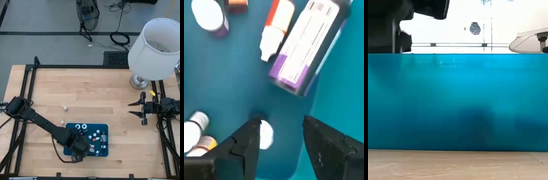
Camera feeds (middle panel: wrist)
(1) Teleop check: in the wrist view, should I jog up or down to line up with the white-capped bottle at (x=265, y=135), and how far in centimetres?
Solution: Down 1.9 centimetres.
(2) Looking at this frame, should the TCP go left to align with the white-capped bottle at (x=265, y=135)?
Solution: Yes.
(3) How much further along its pointing direction must the tool tip go to reach the level of the white-capped bottle at (x=265, y=135) in centimetres?
Solution: 0.9 centimetres.
